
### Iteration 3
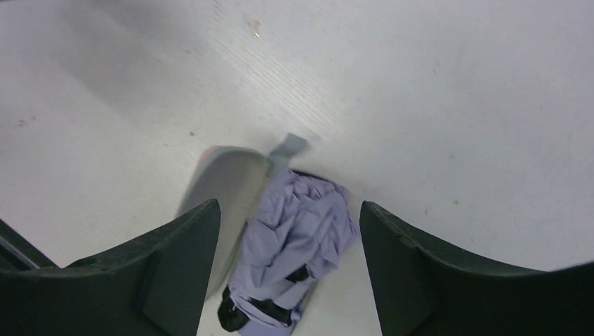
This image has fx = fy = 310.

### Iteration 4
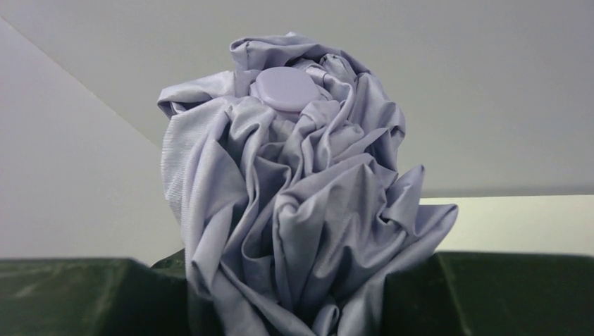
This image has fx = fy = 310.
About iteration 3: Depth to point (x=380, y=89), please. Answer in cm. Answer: 30.6 centimeters
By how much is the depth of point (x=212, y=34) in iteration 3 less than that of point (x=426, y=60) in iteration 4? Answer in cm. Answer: 12.5 centimeters
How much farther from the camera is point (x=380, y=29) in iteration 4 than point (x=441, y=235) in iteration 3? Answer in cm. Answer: 11.4 centimeters
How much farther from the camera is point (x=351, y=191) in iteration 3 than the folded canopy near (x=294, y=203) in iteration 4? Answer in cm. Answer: 25.0 centimeters
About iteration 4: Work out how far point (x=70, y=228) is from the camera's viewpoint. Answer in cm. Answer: 70.1 centimeters
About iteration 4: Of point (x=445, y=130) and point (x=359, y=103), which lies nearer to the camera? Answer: point (x=359, y=103)
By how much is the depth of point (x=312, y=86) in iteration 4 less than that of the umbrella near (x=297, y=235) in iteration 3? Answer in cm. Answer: 17.4 centimeters
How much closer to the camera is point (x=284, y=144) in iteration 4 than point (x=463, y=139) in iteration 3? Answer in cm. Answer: 22.7 centimeters
